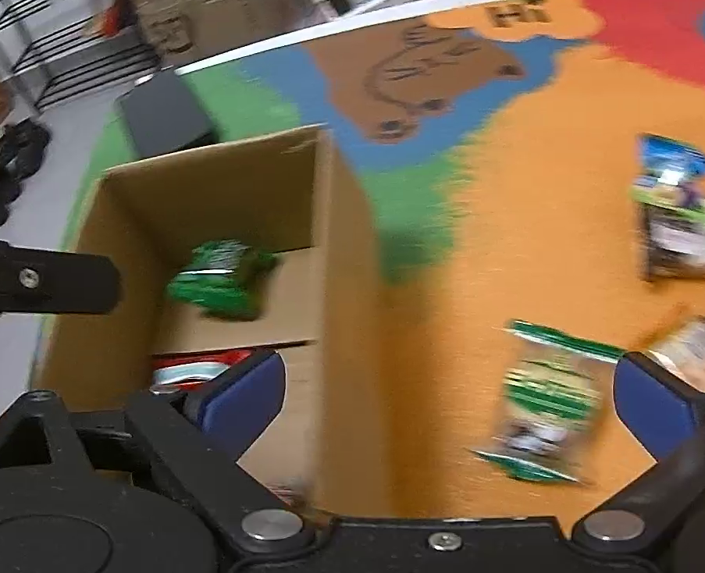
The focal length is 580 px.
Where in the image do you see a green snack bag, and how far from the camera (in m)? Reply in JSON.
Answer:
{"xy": [220, 279], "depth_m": 0.352}

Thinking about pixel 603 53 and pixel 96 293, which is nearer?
pixel 96 293

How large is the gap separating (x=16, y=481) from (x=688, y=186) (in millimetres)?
331

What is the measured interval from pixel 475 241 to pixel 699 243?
0.142 m

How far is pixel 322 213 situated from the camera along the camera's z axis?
27.2 centimetres

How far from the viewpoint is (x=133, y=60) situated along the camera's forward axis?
2028 millimetres

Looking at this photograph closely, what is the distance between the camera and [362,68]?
504mm

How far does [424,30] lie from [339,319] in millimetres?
370

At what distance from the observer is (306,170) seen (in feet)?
1.088

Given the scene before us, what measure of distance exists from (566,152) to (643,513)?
0.375m

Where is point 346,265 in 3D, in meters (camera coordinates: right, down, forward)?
(-0.003, -0.010, 0.286)

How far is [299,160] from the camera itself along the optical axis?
1.069ft

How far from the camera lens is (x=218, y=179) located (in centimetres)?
34.2

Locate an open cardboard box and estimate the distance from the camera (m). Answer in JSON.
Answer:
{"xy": [343, 265], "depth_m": 0.279}

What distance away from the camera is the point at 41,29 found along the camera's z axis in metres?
1.982

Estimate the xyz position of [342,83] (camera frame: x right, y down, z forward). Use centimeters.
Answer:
(-1.2, -18.0, 49.9)

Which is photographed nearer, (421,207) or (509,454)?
(509,454)

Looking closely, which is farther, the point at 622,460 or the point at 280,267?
the point at 280,267

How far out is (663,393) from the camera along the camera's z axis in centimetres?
9.8
